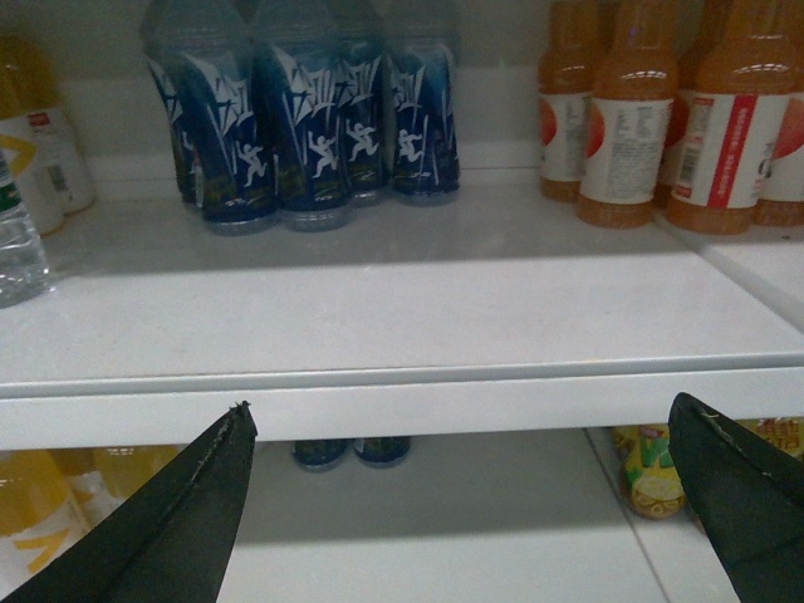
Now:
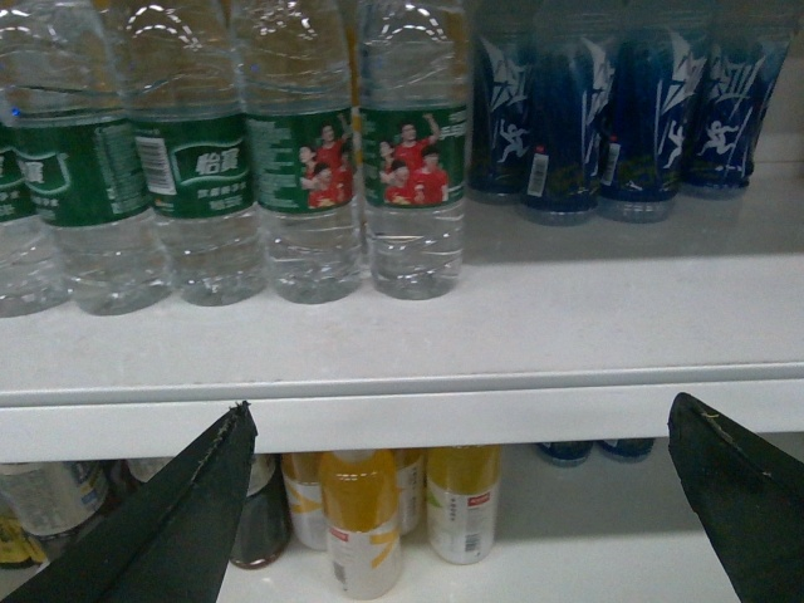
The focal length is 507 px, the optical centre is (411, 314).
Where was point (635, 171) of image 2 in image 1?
[288, 181]
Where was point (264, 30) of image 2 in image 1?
out of view
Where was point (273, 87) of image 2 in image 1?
out of view
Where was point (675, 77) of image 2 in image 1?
[293, 89]
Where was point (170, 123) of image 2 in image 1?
out of view
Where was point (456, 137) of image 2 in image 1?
out of view
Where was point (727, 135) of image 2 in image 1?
[415, 142]
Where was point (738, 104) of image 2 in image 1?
[415, 113]
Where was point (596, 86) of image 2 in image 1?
[220, 99]
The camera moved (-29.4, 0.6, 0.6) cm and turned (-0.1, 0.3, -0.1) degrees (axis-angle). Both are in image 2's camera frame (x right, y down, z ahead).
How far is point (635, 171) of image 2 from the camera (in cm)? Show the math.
Match in image 1: (288, 181)
Lens distortion: small
Corrected for the turn = (288, 181) rotated by (0.1, -0.3, 0.1) degrees = (285, 180)
Disparity in x = 285 − 635 = -350 px
Pixels from centre = 285 − 411 = -126 px
Depth = (focal length × move right − pixels from centre × move ahead) / disparity = (507 × (-29.4) − (-126) × 0.6) / (-350) = (-14905.8 − (-75.6)) / (-350) = -14830.2 / (-350) = 42.4 cm
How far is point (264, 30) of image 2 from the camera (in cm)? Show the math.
Match in image 1: out of view, so can't triangulate
Estimated depth ≈ 25.6 cm
